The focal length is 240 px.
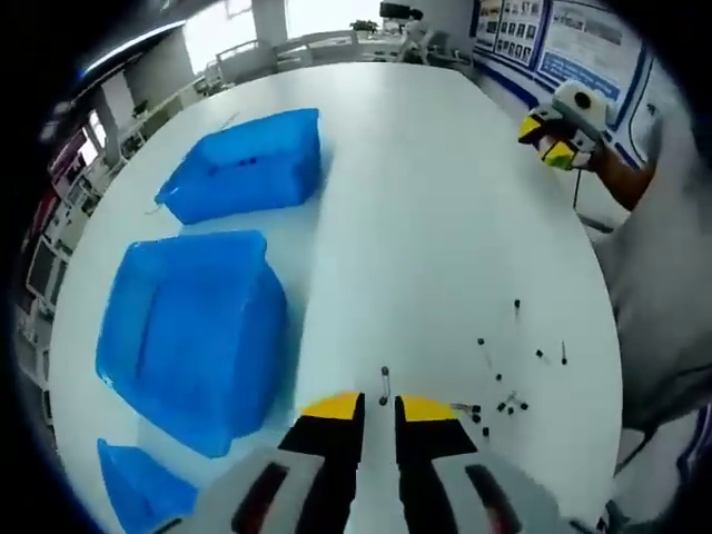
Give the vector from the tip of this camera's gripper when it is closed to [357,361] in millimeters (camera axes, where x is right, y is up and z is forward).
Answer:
(-7, 6, 16)

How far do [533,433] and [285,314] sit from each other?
0.646ft

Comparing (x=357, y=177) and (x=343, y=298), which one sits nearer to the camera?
(x=343, y=298)

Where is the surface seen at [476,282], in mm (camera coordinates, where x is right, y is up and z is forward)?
(77, 6, 163)

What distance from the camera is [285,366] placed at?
0.451 ft

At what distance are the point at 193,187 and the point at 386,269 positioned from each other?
0.186 meters

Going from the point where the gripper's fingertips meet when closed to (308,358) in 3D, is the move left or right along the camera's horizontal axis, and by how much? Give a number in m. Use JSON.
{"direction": "left", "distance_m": 0.038}

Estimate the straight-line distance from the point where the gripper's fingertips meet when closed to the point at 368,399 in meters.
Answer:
0.017

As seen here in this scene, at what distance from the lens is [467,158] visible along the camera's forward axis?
0.230 m

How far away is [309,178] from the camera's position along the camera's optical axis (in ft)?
0.602

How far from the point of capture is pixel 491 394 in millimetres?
129

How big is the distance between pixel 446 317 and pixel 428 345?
0.023m

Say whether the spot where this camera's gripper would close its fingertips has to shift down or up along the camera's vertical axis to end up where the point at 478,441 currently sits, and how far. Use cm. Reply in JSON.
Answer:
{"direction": "down", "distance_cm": 4.6}

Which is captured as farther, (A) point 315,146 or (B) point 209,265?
(A) point 315,146

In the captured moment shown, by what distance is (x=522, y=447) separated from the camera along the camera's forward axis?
0.110 m

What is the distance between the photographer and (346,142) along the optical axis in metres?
0.240

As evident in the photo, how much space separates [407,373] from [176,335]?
18.4 cm

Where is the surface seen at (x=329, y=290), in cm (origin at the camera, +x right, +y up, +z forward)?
(-3.0, -0.1, 16.0)

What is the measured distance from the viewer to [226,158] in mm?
221

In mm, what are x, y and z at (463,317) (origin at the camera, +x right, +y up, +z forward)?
(61, -19, 151)

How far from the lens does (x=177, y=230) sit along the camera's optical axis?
0.191 metres

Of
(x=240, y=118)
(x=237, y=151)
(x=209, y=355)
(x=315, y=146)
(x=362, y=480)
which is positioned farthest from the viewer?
(x=240, y=118)

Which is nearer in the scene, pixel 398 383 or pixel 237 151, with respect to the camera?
pixel 398 383

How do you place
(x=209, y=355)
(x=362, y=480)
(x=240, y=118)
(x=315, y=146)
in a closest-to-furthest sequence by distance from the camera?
(x=362, y=480)
(x=209, y=355)
(x=315, y=146)
(x=240, y=118)

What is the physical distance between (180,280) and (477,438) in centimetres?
26.3

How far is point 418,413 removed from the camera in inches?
3.58

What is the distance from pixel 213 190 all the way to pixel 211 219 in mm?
45
